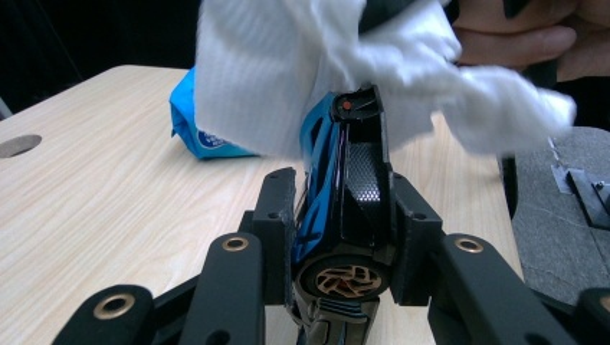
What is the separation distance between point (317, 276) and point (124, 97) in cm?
47.3

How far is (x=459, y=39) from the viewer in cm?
14.4

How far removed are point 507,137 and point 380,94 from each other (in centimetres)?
4.7

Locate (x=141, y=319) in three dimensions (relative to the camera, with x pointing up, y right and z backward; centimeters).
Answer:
(-2.5, -2.8, -5.3)

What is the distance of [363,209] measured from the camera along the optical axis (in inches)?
3.09

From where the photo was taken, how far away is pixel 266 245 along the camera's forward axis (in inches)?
2.90

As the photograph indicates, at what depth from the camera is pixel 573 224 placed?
41.87 inches

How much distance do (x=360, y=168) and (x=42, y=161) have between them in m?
0.393

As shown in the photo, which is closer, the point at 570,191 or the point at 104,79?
the point at 104,79

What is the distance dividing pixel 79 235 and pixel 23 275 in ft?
0.136

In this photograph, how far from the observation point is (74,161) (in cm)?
33.2

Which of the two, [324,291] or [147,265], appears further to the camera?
[147,265]

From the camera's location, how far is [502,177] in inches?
11.13

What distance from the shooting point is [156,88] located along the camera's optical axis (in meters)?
0.468

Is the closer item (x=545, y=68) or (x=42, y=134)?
(x=545, y=68)

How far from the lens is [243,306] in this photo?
51 millimetres

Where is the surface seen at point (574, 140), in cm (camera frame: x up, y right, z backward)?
(15.1, 124.8, -143.3)

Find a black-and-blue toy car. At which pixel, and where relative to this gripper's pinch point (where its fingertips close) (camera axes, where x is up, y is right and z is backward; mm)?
(344, 209), offset (-2, 0, 35)
